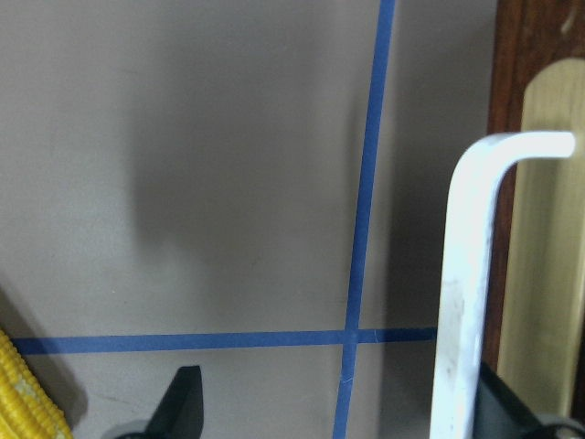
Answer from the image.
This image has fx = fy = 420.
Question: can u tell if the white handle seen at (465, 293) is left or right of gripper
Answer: From the hand's current position, the white handle seen at (465, 293) is to the right.

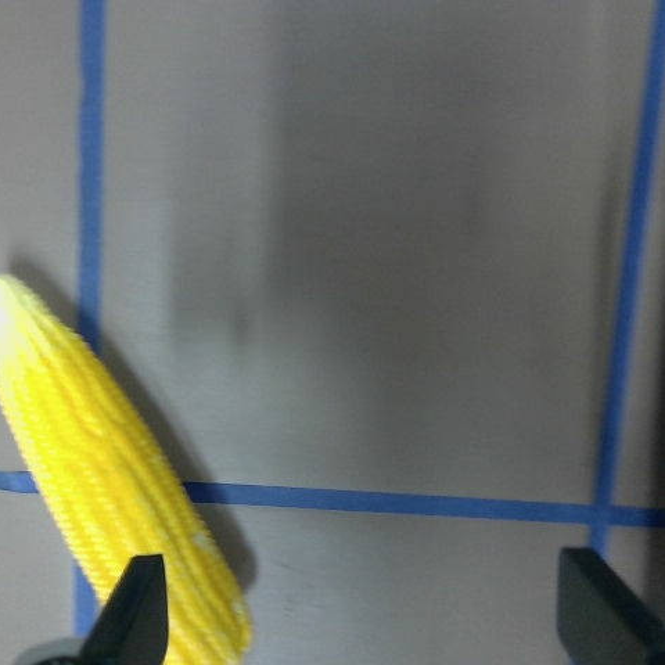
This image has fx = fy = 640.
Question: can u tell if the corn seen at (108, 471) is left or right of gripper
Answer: From the hand's current position, the corn seen at (108, 471) is to the left.

